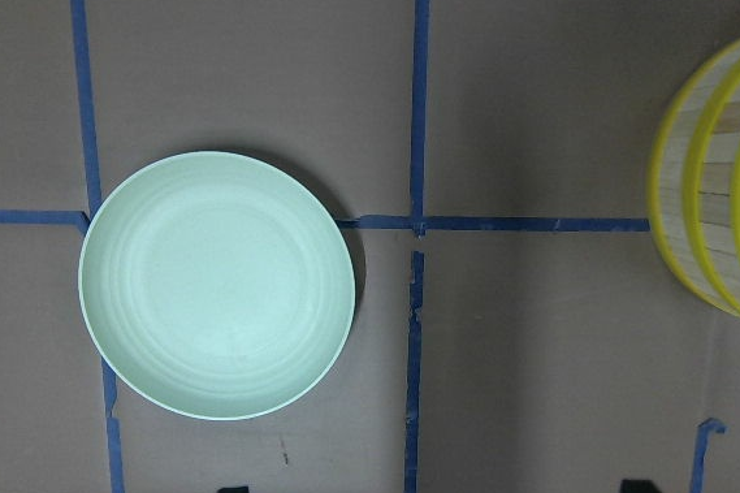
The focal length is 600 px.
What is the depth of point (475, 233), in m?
0.463
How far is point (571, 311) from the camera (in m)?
0.477
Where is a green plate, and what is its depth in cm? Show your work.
Location: (217, 281)
Edges: (78, 285), (354, 285)
Apparent size = 354 - 78 = 276 px
Actual size: about 20.0 cm
Distance from the camera = focal length * actual size / apparent size = 600 * 20.0 / 276 = 43.5 cm
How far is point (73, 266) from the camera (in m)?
0.462
